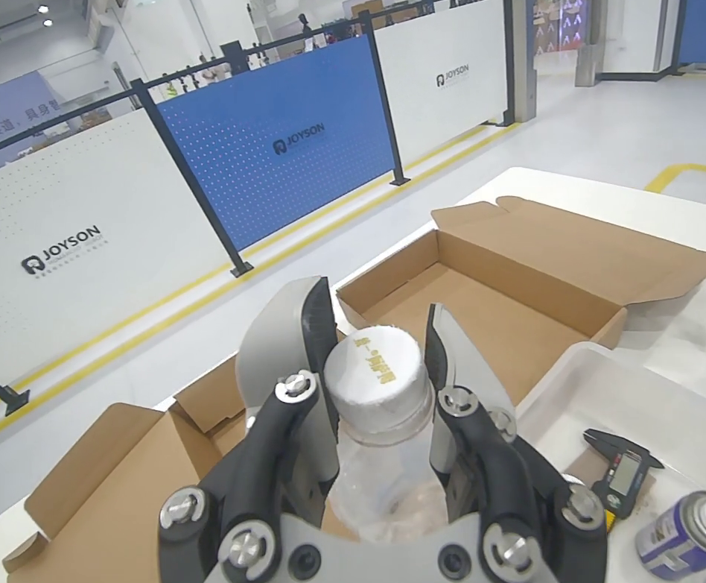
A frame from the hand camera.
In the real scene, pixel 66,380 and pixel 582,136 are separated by 3.94 m, point to point.
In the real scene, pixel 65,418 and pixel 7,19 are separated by 3.48 m, point to point.
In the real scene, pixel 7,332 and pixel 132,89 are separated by 1.47 m, point to point.
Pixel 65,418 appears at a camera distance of 1.84 m.
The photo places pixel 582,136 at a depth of 2.73 m.
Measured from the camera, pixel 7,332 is 1.94 m away.
